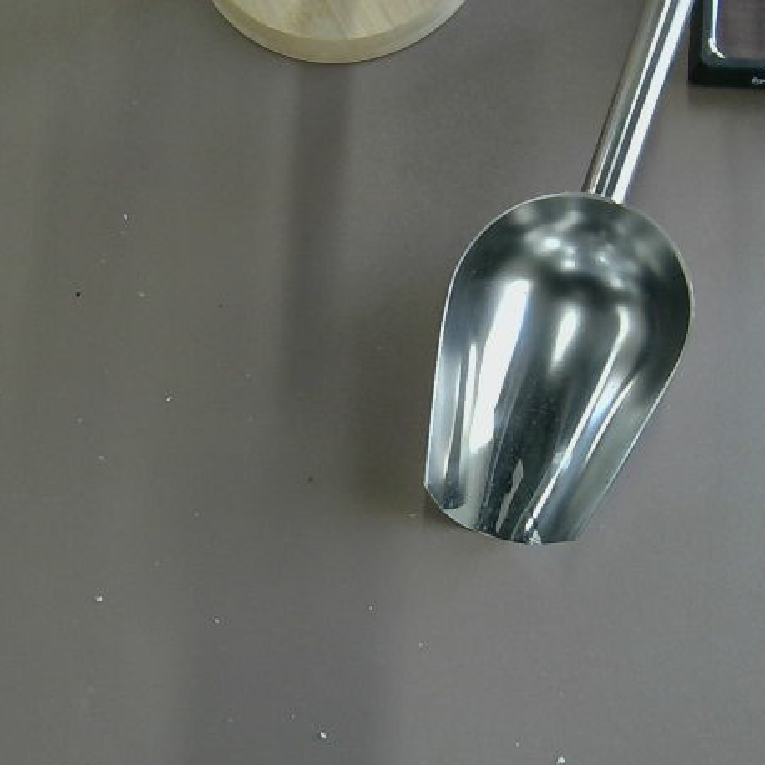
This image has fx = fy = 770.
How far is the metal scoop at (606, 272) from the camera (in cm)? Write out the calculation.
Real span ≈ 8.7 cm
Edges: (474, 239), (690, 293)
Span in the image = √((690 - 474)² + (293 - 239)²) = 223 px
Depth = focal length · real span / span in the image = 770 · 8.7 / 223 = 30.0 cm
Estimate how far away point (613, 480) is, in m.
0.323
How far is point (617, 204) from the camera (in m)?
0.304
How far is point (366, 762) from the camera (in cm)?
33.4
